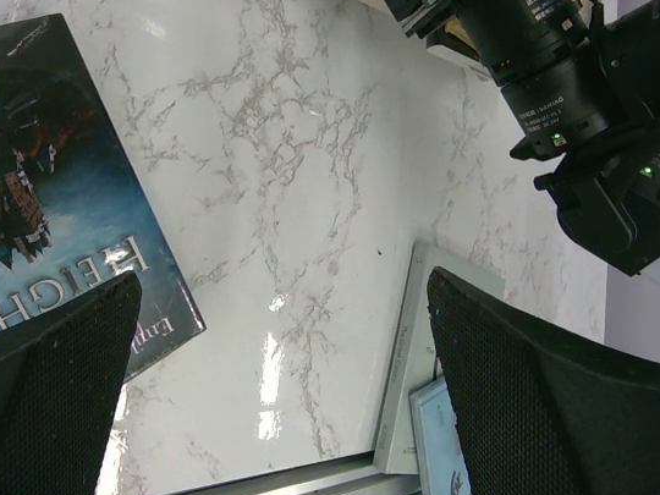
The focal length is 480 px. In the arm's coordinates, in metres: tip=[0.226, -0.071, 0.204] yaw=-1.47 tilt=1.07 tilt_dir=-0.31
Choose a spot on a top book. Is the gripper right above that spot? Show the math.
Top book: at (20, 208)
Going straight down, the gripper lands at: (117, 261)
Offset right in the picture ≈ -0.053 m
Offset up in the picture ≈ 0.031 m
Picture right, in the arm's axes = (cos(yaw), sin(yaw)) = (cos(-1.47), sin(-1.47)) = (0.101, -0.995)
Picture up, in the arm's axes = (-sin(yaw), cos(yaw)) = (0.995, 0.101)
Move = offset right × picture right + offset up × picture up = -0.053 × (0.101, -0.995) + 0.031 × (0.995, 0.101) = (0.025, 0.056) m
Goal = tip + move = (0.226, -0.071) + (0.025, 0.056) = (0.251, -0.015) m
Distance to move = √(0.025² + 0.056²) = 0.061 m
Lined up (within 0.02 m)? 0.061 ≥ 0.02, so no
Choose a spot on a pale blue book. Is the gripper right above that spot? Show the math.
Pale blue book: at (441, 460)
Going straight down, the gripper lands at: (117, 261)
Offset right in the picture ≈ 0.307 m
Offset up in the picture ≈ -0.198 m
Picture right, in the arm's axes = (cos(yaw), sin(yaw)) = (cos(-1.47), sin(-1.47)) = (0.101, -0.995)
Picture up, in the arm's axes = (-sin(yaw), cos(yaw)) = (0.995, 0.101)
Move = offset right × picture right + offset up × picture up = 0.307 × (0.101, -0.995) + (-0.198) × (0.995, 0.101) = (-0.166, -0.325) m
Goal = tip + move = (0.226, -0.071) + (-0.166, -0.325) = (0.060, -0.396) m
Distance to move = √((-0.166)² + (-0.325)²) = 0.365 m
Lined up (within 0.02 m)? 0.365 ≥ 0.02, so no
